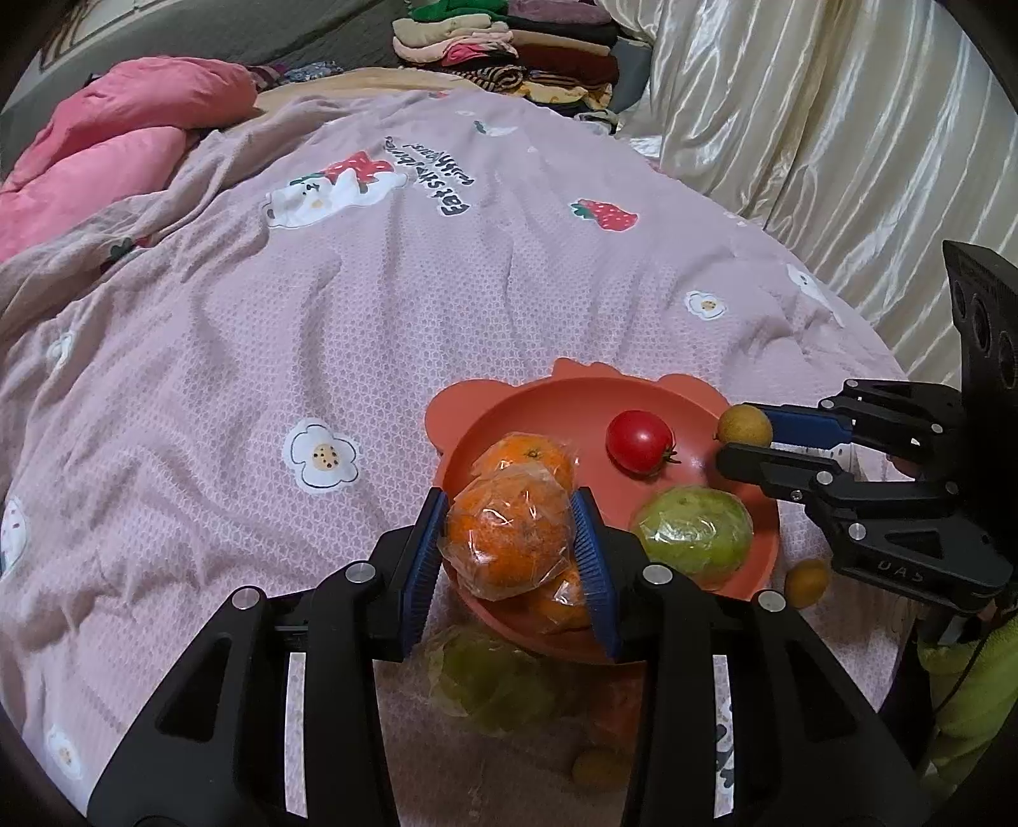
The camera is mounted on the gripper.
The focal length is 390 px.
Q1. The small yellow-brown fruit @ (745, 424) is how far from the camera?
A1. 14.2 centimetres

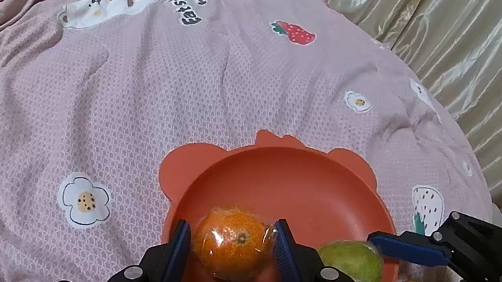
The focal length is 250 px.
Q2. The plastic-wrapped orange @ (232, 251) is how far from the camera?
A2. 10.4 centimetres

